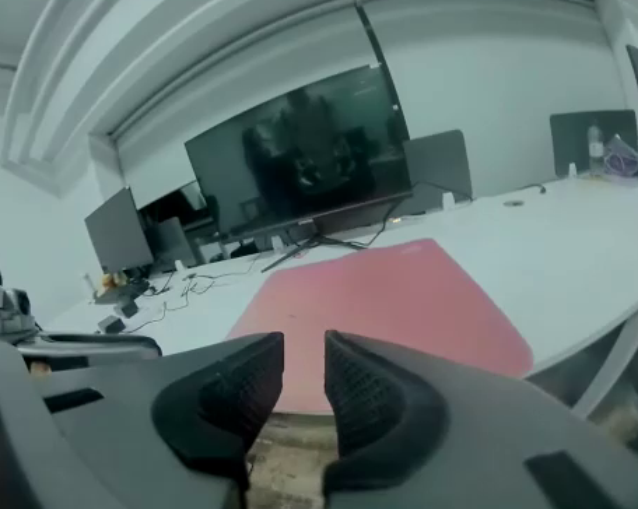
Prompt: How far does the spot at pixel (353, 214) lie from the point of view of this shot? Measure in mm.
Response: 722

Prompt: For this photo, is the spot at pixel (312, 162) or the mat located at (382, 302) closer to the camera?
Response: mat located at (382, 302)

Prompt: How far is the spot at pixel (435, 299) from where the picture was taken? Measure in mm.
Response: 318

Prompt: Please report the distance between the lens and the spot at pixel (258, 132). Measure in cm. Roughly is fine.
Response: 52

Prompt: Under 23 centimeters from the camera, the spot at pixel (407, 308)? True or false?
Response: false

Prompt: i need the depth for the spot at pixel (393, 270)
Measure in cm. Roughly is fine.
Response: 44

